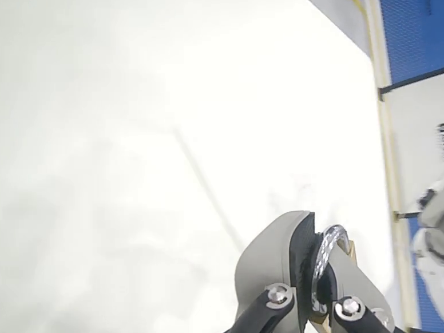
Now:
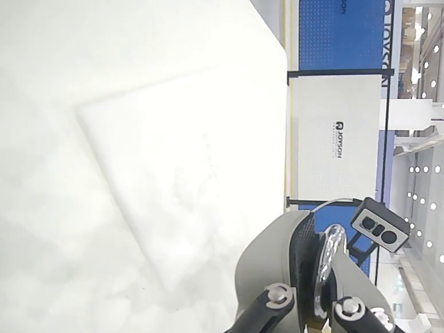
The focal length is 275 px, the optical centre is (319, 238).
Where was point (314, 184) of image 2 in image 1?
[424, 194]
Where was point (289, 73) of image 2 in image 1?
[381, 89]
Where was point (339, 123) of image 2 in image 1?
[442, 125]
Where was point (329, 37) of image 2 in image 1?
[419, 43]
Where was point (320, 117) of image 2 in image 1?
[420, 124]
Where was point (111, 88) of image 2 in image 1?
[204, 114]
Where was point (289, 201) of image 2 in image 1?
[398, 216]
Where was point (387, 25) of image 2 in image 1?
out of view
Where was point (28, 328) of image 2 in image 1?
[143, 330]
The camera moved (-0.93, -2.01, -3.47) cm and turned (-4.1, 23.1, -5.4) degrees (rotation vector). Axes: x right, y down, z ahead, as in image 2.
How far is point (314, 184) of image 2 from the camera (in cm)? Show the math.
Same point in image 1: (424, 194)
Lens distortion: small
Without the rotation = (424, 194) rotated by (4.1, -23.1, 5.4) degrees = (313, 182)
Parallax in y = 182 - 184 = -2 px, too small to triangulate
Depth ~ 328.4 cm
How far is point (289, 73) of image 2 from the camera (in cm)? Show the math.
Same point in image 1: (381, 89)
Lens distortion: small
Without the rotation = (381, 89) rotated by (4.1, -23.1, 5.4) degrees = (284, 67)
Parallax in y = 67 - 73 = -6 px, too small to triangulate
Depth ~ 297.7 cm
